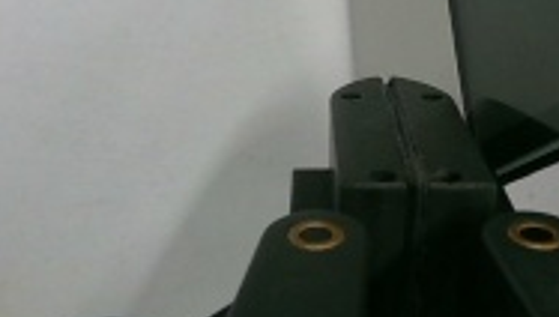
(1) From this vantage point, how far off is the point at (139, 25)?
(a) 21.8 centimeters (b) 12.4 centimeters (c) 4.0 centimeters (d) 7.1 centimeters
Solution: b
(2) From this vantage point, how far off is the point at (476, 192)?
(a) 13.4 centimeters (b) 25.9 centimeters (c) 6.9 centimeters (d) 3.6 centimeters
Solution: c
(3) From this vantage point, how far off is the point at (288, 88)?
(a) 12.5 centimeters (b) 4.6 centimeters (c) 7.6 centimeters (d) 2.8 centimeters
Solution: a
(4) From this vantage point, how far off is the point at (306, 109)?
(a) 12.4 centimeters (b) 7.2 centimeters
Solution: a
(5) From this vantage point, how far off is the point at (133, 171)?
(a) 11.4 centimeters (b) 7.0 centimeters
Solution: a
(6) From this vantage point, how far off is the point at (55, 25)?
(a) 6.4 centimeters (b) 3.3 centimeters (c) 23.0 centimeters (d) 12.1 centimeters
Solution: d
